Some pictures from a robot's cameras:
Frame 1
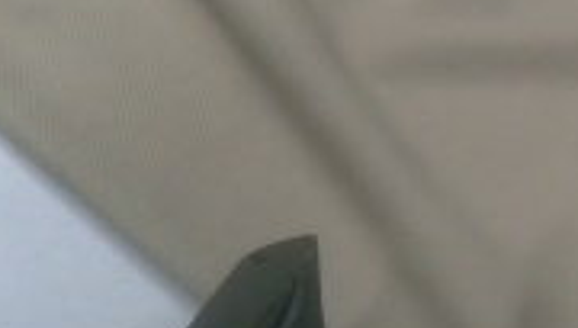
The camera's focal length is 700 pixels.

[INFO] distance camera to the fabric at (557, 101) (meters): 0.147
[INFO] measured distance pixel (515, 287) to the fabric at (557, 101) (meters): 0.046
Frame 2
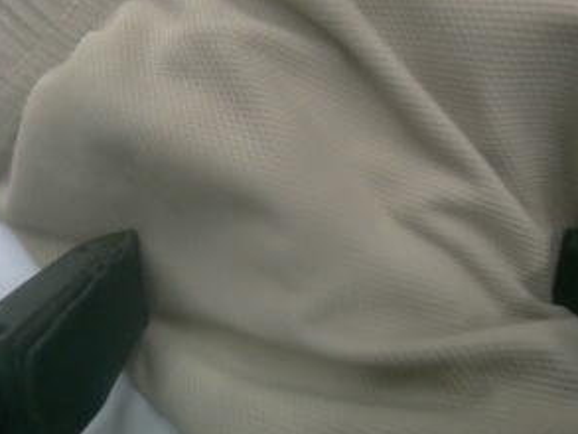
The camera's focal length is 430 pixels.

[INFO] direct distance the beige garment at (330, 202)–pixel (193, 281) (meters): 0.030
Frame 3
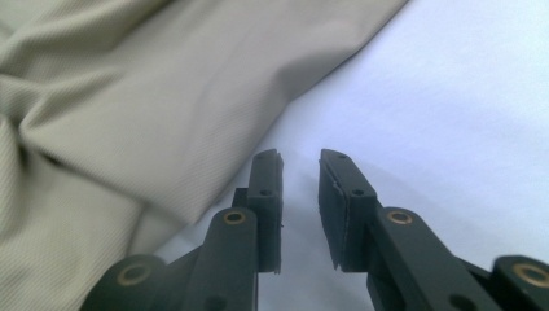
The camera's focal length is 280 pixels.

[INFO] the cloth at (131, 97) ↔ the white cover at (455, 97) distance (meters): 0.155
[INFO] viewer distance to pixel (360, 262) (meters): 0.074
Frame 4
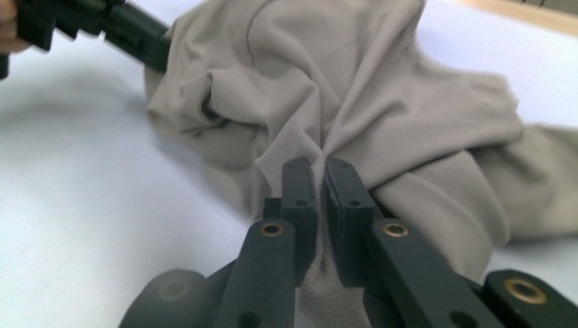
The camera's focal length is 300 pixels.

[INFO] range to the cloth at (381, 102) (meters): 0.128
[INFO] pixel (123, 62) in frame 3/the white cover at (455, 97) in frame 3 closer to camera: white cover at (455, 97) in frame 3
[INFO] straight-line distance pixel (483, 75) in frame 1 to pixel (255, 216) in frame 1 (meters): 0.059
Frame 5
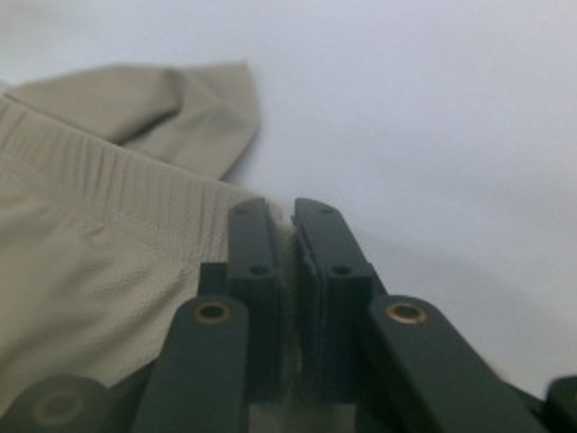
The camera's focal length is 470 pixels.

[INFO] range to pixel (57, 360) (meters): 0.118
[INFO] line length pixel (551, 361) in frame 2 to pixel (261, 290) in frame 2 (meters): 0.049
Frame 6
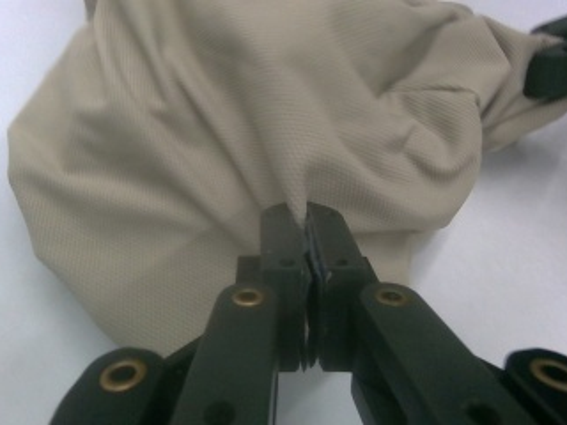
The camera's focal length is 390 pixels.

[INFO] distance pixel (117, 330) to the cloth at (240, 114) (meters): 0.067
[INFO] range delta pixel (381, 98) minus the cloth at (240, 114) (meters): 0.036
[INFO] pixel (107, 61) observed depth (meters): 0.105
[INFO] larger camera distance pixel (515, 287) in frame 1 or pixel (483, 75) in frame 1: pixel (483, 75) in frame 1
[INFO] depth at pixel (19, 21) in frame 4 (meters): 0.186
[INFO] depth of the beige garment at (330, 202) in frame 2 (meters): 0.075
